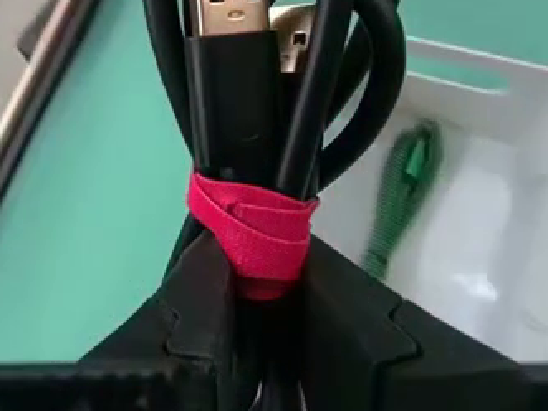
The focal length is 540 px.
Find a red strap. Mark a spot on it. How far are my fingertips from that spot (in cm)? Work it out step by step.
Where the fingertips would meet: pixel (263, 253), depth ≈ 11.0 cm
Red strap: pixel (250, 241), depth ≈ 8.2 cm
Ahead = object depth - fingertip depth = 8.2 - 11.0 = -2.8 cm
Right of the fingertips ≈ -0.4 cm
Down from the fingertips ≈ -0.7 cm
Straight-line distance = √(ahead² + right² + down²) = √((-2.8)² + (-0.4)² + (-0.7)²) = 2.9 cm
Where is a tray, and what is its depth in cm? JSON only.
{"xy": [540, 123], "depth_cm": 28.2}
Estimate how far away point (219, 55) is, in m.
0.080
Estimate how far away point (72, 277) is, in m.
0.358
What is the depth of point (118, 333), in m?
0.065
